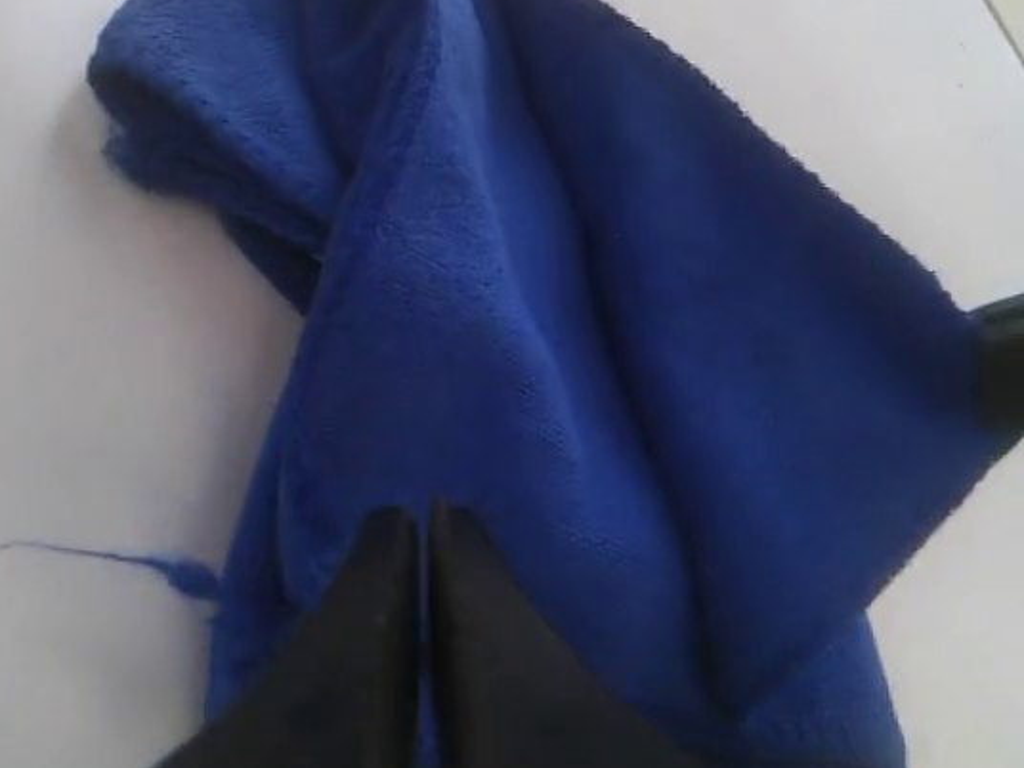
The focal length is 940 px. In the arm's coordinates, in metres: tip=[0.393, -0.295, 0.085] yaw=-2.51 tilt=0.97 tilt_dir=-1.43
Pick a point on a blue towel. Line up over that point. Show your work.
Blue towel: pixel (600, 323)
Going straight down, the gripper lands at: (239, 626)
Error right in the image ≈ 0.076 m
Error up in the image ≈ 0.072 m
Image right, in the arm's axes = (cos(yaw), sin(yaw)) = (cos(-2.51), sin(-2.51)) = (-0.807, -0.590)
Image up, in the arm's axes = (-sin(yaw), cos(yaw)) = (0.590, -0.807)
Move = error right · image right + error up · image up = 0.076 · (-0.807, -0.590) + 0.072 · (0.590, -0.807) = (-0.019, -0.103) m
Goal = tip + move = (0.393, -0.295) + (-0.019, -0.103) = (0.374, -0.398) m
Distance to move = √((-0.019)² + (-0.103)²) = 0.105 m
Already lined up (within 0.02 m)? 0.105 ≥ 0.02, so no
